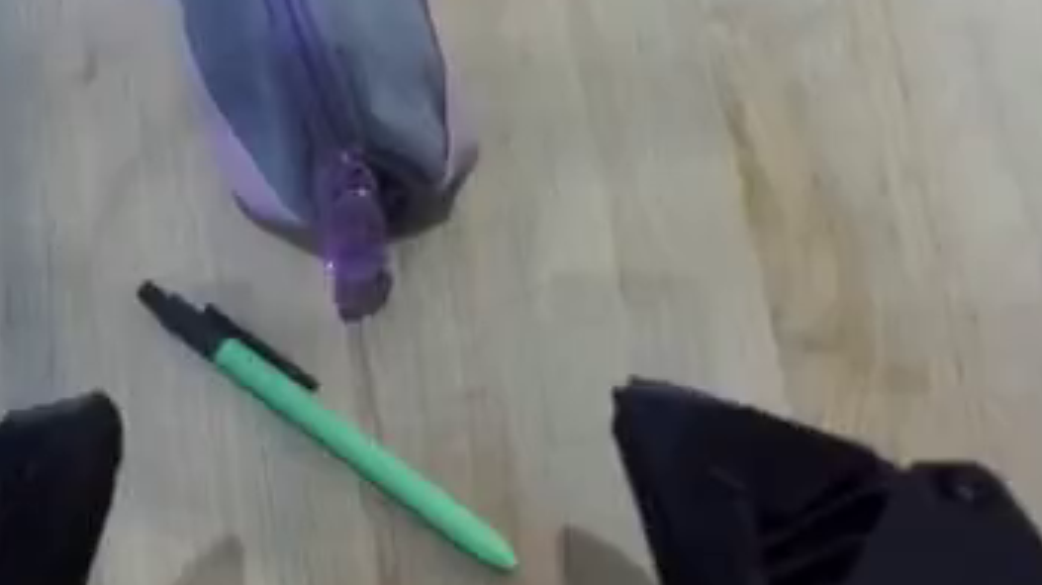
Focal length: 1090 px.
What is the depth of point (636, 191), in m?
0.361
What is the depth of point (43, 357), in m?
0.352
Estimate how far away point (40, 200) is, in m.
0.363
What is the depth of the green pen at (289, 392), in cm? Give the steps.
Real size ≈ 14.4 cm
Edge pixels: (146, 286), (514, 558)
Apparent size = √((514 − 146)² + (558 − 286)²) = 458 px
Distance = focal length × real size / apparent size = 1090 × 14.4 / 458 = 34.3 cm
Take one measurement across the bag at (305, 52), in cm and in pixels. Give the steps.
Real size ≈ 7.0 cm
Edge pixels: (202, 80), (431, 19)
Apparent size = √((431 − 202)² + (80 − 19)²) = 237 px
